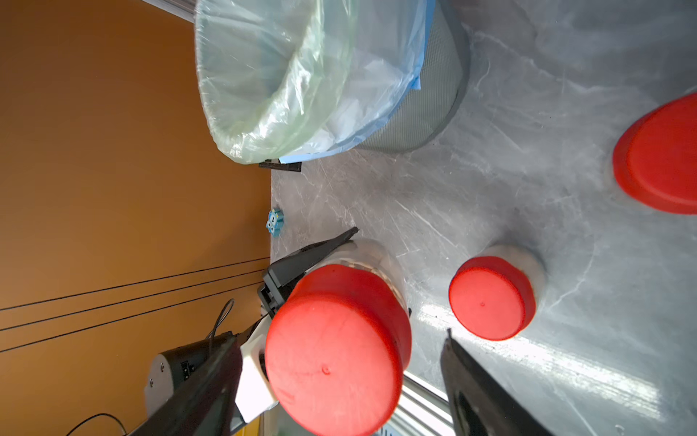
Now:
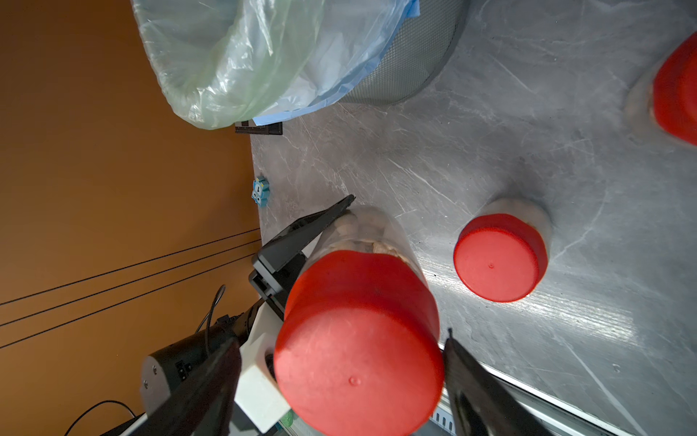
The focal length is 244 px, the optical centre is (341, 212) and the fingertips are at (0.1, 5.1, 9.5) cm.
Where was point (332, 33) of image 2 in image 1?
[350, 99]
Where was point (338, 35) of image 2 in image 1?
[355, 100]
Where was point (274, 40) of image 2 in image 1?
[305, 104]
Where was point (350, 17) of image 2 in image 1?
[365, 88]
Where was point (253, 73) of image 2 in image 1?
[287, 125]
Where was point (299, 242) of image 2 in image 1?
[304, 263]
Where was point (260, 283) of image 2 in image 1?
[266, 296]
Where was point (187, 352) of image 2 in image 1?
[192, 355]
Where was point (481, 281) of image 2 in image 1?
[473, 318]
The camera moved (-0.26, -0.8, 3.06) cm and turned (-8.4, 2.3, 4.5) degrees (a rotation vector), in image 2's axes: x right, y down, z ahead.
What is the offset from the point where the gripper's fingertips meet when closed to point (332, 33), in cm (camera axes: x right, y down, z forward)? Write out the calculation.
Match in image 1: (350, 99)
Lens distortion: small, but non-square pixels can throw off triangulation
Depth by eye ≈ 17.1 cm
Right of the camera ≈ -0.6 cm
Down from the camera ≈ -11.7 cm
Offset = (right, down, depth) − fingertips = (-0.6, -11.7, 17.1) − (0.1, 5.1, 9.5) = (-0.7, -16.8, 7.6) cm
Between the fingers? no
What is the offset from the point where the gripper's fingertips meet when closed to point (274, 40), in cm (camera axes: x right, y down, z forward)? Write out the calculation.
Match in image 1: (305, 104)
Lens distortion: small
Corrected for the turn = (305, 104) rotated by (8.4, -2.3, -4.5) degrees = (281, 61)
Shift in y = 61 − 40 = 21 px
Pixels from centre = 61 − 212 = -151 px
Depth = (focal length × move down − pixels from centre × move ahead) / shift = (244 × (-0.8) − (-151) × 3.06) / 21 = (-195.2 − (-462.06)) / 21 = 266.86 / 21 = 12.7 cm
Right of the camera ≈ -3.5 cm
Down from the camera ≈ -8.3 cm
Offset = (right, down, depth) − fingertips = (-3.5, -8.3, 12.7) − (0.1, 5.1, 9.5) = (-3.6, -13.4, 3.2) cm
Between the fingers? no
